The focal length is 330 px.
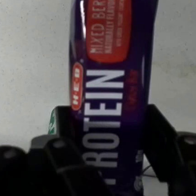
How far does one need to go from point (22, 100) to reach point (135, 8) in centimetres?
70.0

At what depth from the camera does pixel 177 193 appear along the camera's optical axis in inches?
4.83

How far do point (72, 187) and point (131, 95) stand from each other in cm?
6.6

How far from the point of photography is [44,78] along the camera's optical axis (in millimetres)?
777

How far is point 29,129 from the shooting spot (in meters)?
0.858

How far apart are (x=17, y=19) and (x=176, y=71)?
0.371 meters

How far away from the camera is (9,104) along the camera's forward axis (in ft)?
2.675

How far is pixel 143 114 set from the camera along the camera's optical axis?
155mm

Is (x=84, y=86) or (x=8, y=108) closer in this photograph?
(x=84, y=86)

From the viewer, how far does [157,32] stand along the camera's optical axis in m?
0.726

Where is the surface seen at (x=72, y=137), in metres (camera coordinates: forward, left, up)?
(0.141, 0.011, -0.017)

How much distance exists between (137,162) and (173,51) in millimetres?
623

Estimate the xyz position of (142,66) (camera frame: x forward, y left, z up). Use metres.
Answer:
(0.148, -0.019, 0.014)

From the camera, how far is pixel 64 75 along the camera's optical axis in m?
0.773

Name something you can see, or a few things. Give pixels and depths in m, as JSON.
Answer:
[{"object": "chocolate bar", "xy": [115, 44], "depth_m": 0.143}]

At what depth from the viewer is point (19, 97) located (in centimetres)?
80.4

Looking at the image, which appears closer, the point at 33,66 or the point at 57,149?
the point at 57,149

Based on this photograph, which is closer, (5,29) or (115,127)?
(115,127)
